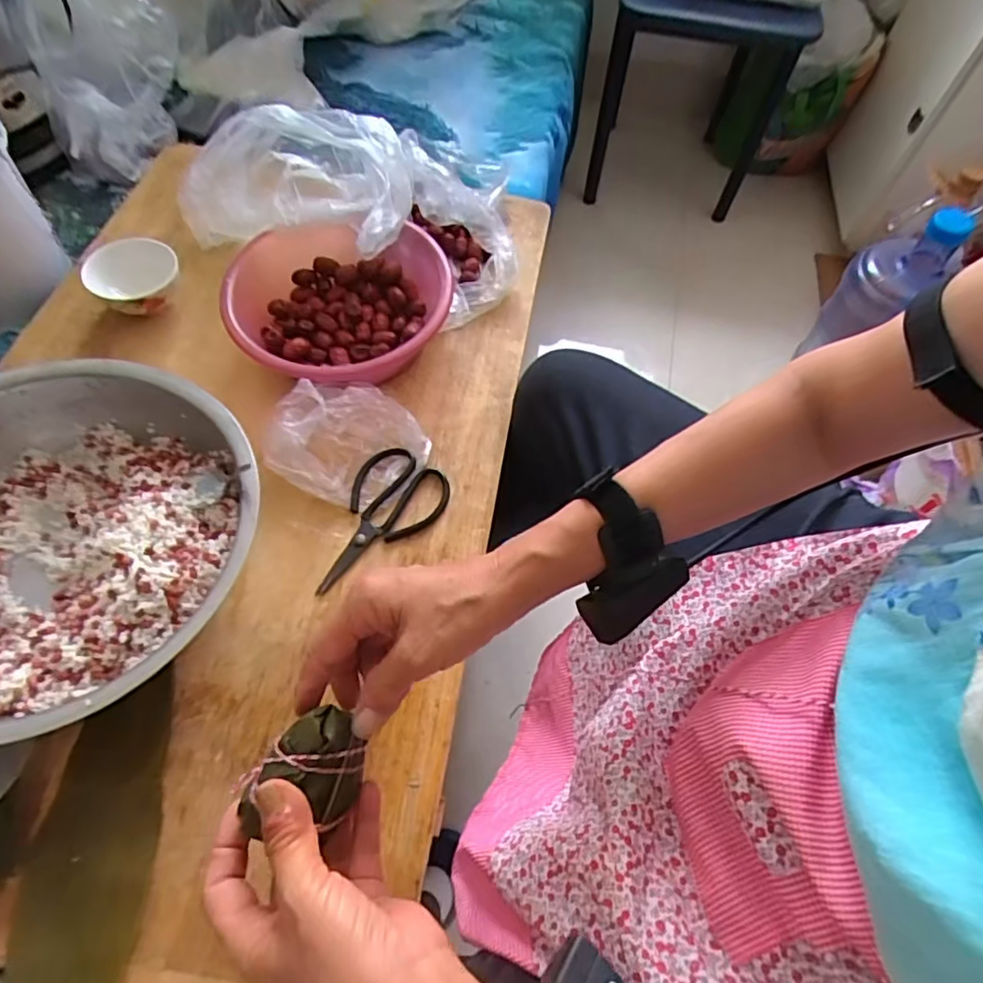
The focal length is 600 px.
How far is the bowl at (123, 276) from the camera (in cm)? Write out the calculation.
Opposite edges: (79, 274), (179, 274)
Actual span: about 10.9 cm
Span in the image = 179 - 79 = 100 px
Distance from the camera = focal length * actual span / span in the image = 600 * 10.9 / 100 = 65.4 cm
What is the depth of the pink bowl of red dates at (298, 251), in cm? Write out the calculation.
Opposite edges: (219, 304), (451, 304)
Actual span: about 24.8 cm
Span in the image = 451 - 219 = 232 px
Distance from the camera = focal length * actual span / span in the image = 600 * 24.8 / 232 = 64.1 cm
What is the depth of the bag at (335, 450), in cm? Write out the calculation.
Opposite edges: (262, 445), (431, 444)
Actual span: about 16.3 cm
Span in the image = sqrt((431 - 262)^2 + (445 - 444)^2) = 169 px
Distance from the camera = focal length * actual span / span in the image = 600 * 16.3 / 169 = 57.9 cm
